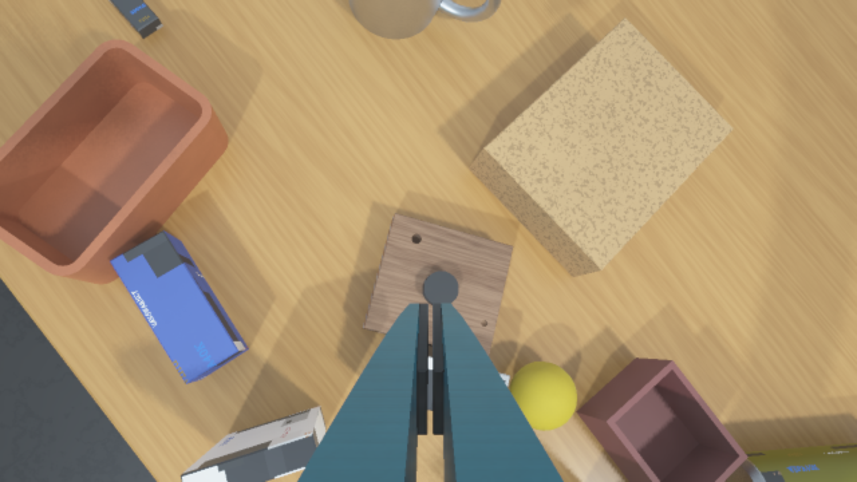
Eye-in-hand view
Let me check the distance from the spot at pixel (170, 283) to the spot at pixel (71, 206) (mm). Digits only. 93
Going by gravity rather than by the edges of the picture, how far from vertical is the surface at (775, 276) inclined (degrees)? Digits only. 90
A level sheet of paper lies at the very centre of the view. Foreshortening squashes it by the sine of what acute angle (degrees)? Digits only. 77
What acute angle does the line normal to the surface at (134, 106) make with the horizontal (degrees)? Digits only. 90
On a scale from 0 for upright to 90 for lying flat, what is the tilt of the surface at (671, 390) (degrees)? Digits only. 0
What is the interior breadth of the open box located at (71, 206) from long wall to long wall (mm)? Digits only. 66
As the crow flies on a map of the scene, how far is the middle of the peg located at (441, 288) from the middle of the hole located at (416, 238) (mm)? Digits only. 36
